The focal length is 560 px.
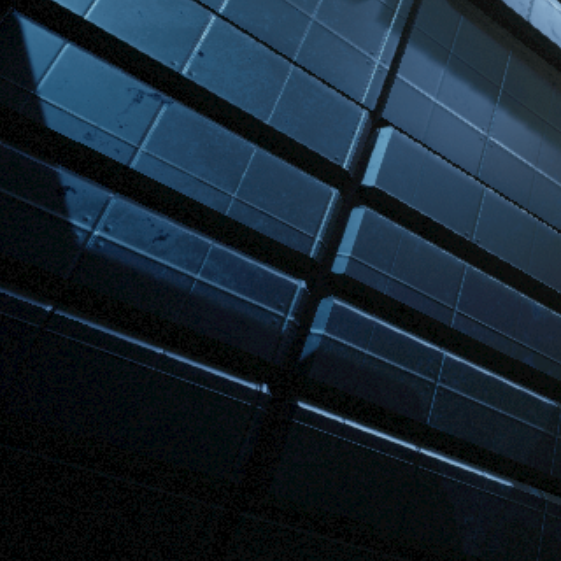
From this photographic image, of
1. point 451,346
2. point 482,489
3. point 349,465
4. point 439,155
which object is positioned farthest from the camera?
point 439,155

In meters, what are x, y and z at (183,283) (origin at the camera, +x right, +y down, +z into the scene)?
(-0.69, 0.03, 4.40)

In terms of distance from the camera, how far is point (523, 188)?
611 centimetres

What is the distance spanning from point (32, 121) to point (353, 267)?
2.57 m

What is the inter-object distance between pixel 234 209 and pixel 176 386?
1460mm

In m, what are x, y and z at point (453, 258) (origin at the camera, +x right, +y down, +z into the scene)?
(1.68, -0.21, 5.27)

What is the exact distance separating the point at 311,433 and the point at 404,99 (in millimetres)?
3588

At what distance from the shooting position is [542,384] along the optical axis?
5345 millimetres

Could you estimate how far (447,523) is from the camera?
4.55m

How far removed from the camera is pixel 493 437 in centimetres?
490

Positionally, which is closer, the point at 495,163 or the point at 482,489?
the point at 482,489

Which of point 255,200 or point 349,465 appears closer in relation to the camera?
point 349,465

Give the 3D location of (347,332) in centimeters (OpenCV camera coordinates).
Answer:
(58, 44, 472)

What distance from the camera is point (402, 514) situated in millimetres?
4443

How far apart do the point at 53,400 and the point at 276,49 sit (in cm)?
360

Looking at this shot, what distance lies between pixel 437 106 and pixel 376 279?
232 centimetres

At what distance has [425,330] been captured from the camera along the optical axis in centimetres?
512

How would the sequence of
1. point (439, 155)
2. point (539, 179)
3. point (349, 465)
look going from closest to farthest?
point (349, 465) → point (439, 155) → point (539, 179)

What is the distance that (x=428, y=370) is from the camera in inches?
192

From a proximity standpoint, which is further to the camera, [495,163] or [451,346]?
[495,163]

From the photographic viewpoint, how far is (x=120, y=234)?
14.3 ft

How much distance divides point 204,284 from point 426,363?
2.04 meters

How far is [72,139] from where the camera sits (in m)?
4.43
